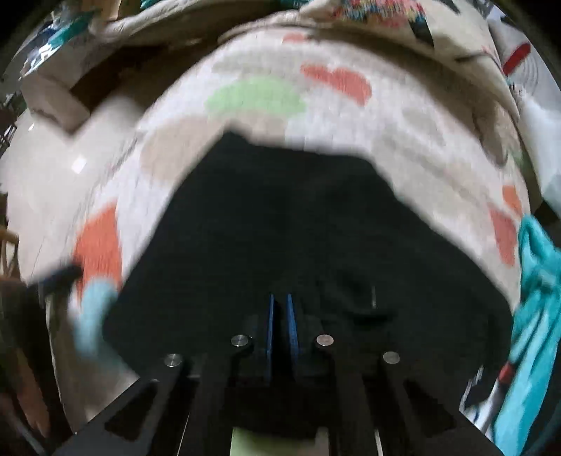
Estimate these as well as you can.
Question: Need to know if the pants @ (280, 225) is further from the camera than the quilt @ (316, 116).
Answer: No

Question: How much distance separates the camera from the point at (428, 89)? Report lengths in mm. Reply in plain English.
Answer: The distance between the lens and the point at (428, 89) is 225 mm.

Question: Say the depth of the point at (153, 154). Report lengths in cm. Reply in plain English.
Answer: The point at (153, 154) appears at a camera distance of 17.9 cm.

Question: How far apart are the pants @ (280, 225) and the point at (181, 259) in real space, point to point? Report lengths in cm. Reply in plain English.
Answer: Measured point to point, the pants @ (280, 225) and the point at (181, 259) are 8.1 cm apart.

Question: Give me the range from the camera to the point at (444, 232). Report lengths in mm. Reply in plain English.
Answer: The point at (444, 232) sits 187 mm from the camera.

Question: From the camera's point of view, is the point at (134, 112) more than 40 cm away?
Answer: Yes

